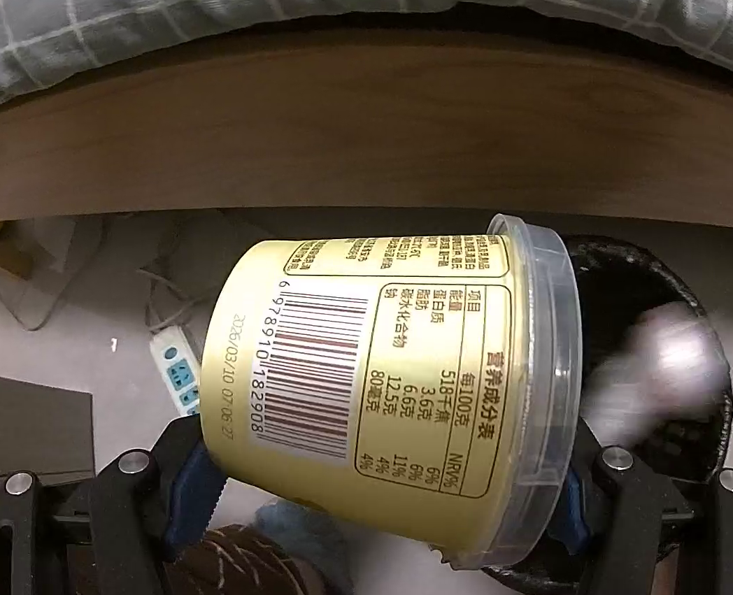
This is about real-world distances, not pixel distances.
From the spot at pixel (219, 342) to the spot at pixel (91, 268) it is 70.0 centimeters.
From where the picture was taken, the spot at pixel (178, 314) is about 57.1 centimeters away.
Along the camera's viewing axis, the spot at pixel (91, 268) is 62.5 centimeters out.
The vector from the spot at pixel (140, 19) to the spot at pixel (178, 314) has a length of 48.8 centimeters.
Of the spot at pixel (219, 342) and the spot at pixel (133, 402), the one nearer the lens is the spot at pixel (219, 342).
Of the spot at pixel (598, 305) and the spot at pixel (140, 19), the more remote from the camera is the spot at pixel (598, 305).
The photo places the spot at pixel (615, 270) at a depth of 31.9 centimeters.
